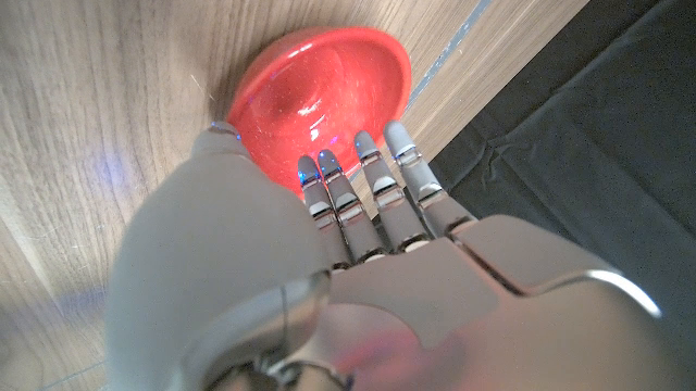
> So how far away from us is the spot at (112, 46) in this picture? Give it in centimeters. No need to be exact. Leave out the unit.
13
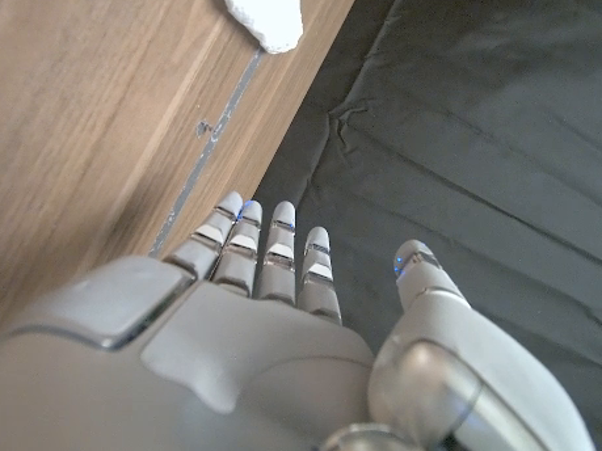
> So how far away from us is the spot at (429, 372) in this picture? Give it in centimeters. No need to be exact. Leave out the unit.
5
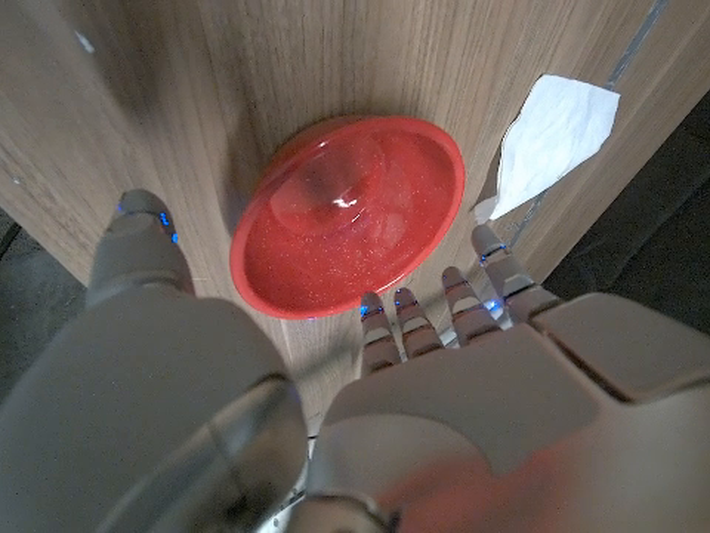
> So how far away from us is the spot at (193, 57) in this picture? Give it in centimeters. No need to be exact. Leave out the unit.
16
